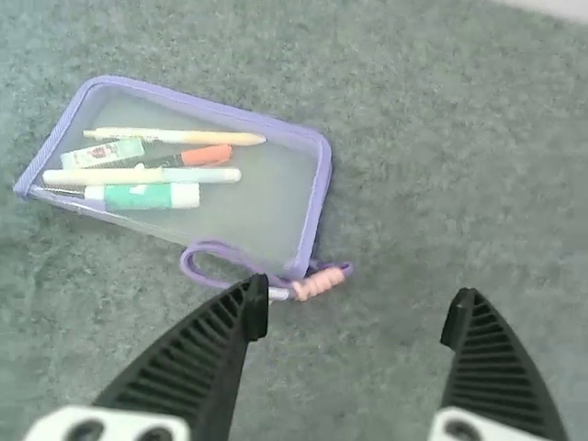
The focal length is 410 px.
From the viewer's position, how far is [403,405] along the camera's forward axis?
0.311 meters

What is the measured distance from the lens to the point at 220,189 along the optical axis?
1.137ft

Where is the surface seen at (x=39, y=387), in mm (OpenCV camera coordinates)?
(-180, 114, 283)

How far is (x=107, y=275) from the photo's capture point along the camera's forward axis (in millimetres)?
312

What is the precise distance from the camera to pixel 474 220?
372 millimetres

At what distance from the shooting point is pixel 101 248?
318 mm

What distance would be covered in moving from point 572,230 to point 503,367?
0.358 metres

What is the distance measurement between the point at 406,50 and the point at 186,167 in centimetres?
25.4

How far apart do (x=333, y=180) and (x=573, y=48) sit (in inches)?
13.12

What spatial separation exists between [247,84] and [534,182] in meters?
0.285

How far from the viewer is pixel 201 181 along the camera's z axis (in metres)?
0.347

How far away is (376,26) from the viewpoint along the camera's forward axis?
0.432 metres

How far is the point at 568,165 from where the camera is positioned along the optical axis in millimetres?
406

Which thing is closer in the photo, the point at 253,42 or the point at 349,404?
the point at 349,404

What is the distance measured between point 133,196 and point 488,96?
1.153 feet

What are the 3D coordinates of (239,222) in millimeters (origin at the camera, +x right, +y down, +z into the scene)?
(-52, 1, 339)

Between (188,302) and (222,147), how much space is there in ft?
0.438

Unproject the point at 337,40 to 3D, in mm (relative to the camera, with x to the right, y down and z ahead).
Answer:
(36, -181, 418)

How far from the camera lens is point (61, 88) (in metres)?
0.356
